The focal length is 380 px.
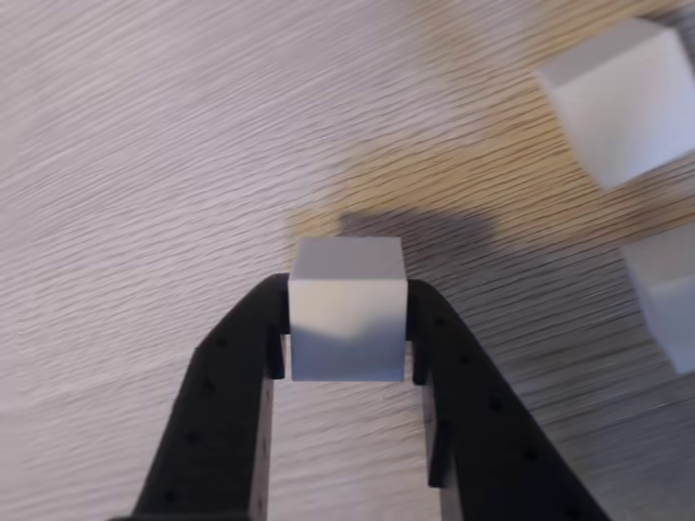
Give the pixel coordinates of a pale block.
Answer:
(345, 309)

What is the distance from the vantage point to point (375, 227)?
125 millimetres

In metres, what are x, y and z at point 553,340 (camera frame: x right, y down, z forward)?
(0.069, 0.025, 0.125)

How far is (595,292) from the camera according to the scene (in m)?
0.12

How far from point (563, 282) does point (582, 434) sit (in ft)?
0.18

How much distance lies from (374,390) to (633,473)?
0.10 m

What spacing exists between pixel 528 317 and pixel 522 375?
0.067 ft

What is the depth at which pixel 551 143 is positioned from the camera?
0.12 m

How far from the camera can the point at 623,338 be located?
12.3cm

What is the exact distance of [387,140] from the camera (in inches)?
4.74

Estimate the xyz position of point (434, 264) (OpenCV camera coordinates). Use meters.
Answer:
(0.030, 0.000, 0.125)

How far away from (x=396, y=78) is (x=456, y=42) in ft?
0.07

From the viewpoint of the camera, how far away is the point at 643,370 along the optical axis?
0.12 meters

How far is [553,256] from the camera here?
0.12 m

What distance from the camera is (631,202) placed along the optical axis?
0.379ft
